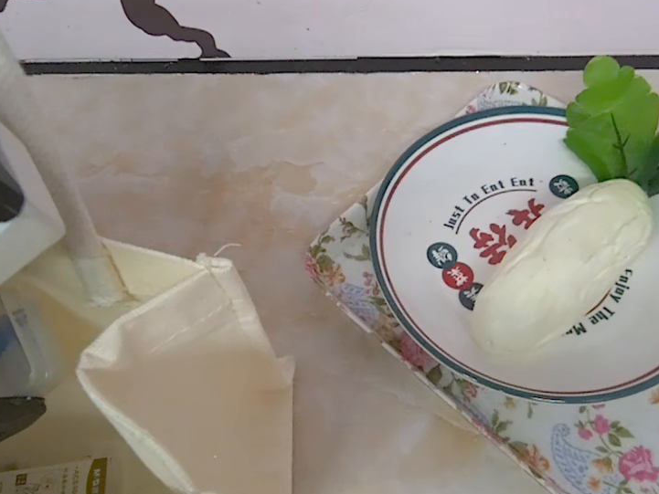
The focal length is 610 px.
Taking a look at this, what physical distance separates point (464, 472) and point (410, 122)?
23.9cm

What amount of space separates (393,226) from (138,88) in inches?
9.33

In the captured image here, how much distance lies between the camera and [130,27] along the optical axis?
51.9 centimetres

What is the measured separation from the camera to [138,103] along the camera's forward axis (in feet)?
1.570

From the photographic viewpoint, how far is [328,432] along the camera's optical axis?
32.0 cm

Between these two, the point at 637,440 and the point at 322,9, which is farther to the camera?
the point at 322,9

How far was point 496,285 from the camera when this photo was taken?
1.017 ft

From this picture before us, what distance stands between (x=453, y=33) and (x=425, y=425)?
314mm

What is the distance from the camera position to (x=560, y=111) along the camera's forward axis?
404 millimetres

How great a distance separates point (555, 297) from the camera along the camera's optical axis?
0.300m

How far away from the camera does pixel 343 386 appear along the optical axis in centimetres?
33.4

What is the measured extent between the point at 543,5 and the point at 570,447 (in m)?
0.330

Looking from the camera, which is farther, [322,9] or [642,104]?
[322,9]

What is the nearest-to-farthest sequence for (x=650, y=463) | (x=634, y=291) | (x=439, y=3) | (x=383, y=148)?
(x=650, y=463), (x=634, y=291), (x=383, y=148), (x=439, y=3)

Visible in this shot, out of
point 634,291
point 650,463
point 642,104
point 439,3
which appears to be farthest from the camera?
point 439,3

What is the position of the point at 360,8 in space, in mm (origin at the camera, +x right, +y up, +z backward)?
(27, 170, -498)

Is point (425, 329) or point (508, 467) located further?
point (425, 329)

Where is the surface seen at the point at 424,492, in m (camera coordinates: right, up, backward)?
(0.048, -0.116, -0.297)

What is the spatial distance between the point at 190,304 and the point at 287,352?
0.139 metres

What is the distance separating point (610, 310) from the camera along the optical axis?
0.332 m

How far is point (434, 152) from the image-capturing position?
397 millimetres

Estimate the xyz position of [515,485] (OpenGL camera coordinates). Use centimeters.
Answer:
(9.5, -11.3, -29.5)

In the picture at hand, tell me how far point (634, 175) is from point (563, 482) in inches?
7.26
